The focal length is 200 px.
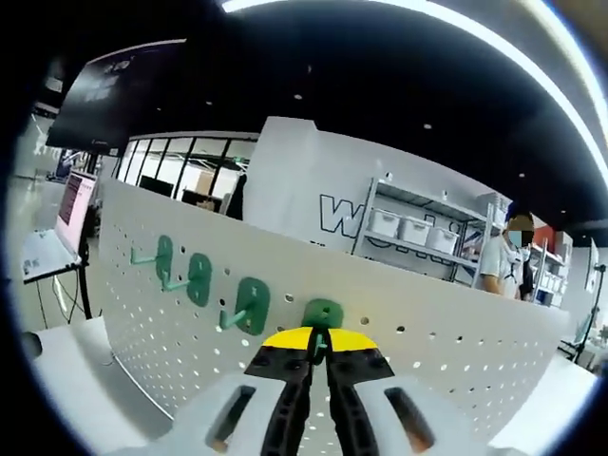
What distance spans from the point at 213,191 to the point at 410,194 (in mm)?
3343

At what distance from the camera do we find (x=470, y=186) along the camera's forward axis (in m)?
2.309

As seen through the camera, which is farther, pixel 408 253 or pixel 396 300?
pixel 408 253

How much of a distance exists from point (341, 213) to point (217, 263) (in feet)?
8.355

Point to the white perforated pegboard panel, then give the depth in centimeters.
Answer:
(456, 332), 10.4 centimeters

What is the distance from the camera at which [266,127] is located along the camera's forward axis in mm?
2662

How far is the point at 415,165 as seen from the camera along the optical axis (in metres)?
2.487

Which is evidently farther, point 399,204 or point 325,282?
point 399,204

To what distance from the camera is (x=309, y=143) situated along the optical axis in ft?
8.642

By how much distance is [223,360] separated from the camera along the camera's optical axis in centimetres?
13.5

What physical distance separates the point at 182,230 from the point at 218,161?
13.247 ft

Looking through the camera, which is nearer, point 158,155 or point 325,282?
point 325,282

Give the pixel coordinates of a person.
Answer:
(501,264)

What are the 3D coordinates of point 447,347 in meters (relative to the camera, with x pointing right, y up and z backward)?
(0.095, -0.083, -0.105)

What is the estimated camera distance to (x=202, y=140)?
138.07 inches

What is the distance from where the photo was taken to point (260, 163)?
2.627 meters

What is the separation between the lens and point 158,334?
0.501ft

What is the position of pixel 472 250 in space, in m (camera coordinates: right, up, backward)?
(2.046, -0.225, -2.043)

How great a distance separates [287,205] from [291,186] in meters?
0.259
